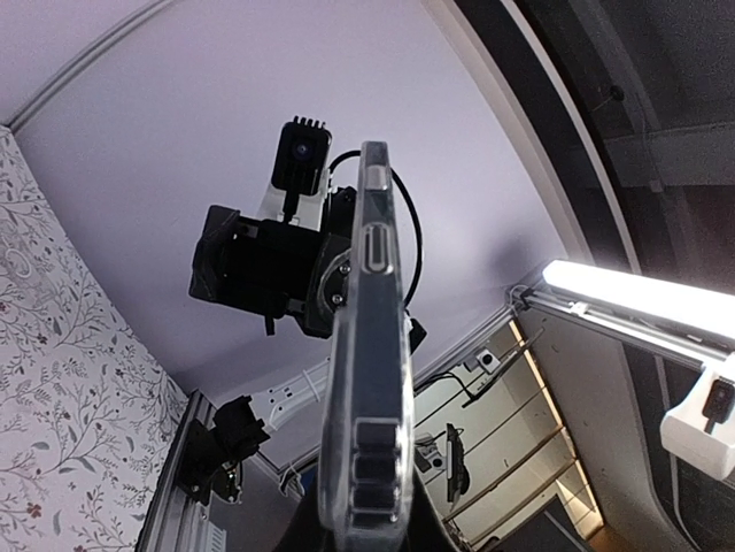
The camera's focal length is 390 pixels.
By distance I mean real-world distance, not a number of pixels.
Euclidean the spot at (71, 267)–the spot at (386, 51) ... 30.4 inches
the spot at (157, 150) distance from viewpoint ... 27.0 inches
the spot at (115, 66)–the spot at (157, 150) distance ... 8.9 inches
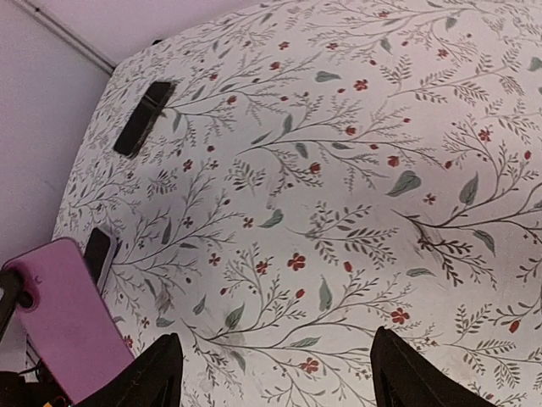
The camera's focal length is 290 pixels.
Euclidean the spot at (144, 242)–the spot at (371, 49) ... 14.9 inches
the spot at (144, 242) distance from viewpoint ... 14.1 inches
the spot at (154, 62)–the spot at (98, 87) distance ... 10.6 inches
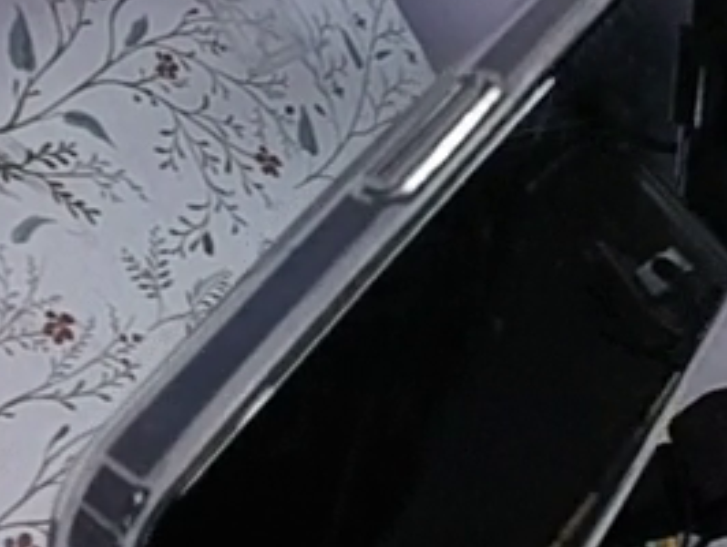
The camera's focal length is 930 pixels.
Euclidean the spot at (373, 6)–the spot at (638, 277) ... 22.4 inches
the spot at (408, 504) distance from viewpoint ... 3.8 inches
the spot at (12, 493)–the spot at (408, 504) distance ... 9.4 inches
